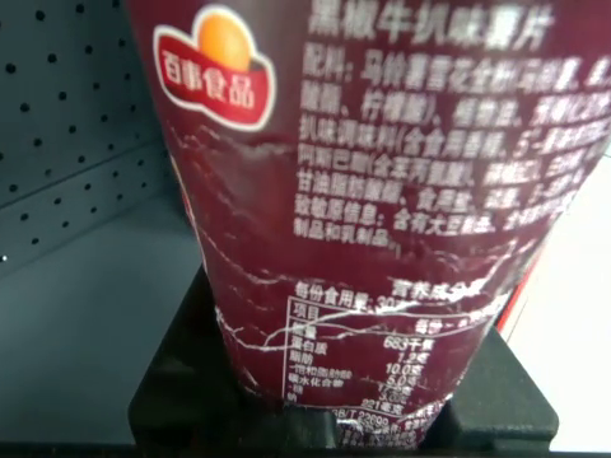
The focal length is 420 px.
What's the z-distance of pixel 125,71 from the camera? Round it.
~29 cm
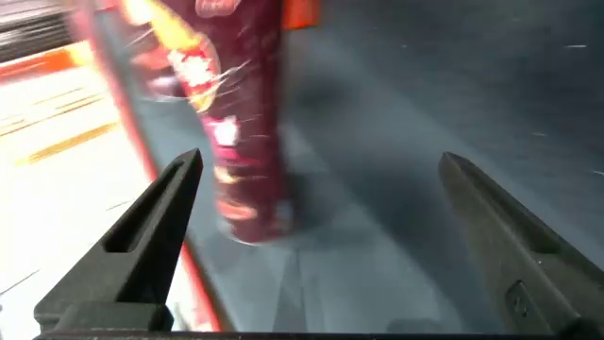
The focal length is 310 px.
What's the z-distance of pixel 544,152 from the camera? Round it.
~29 cm
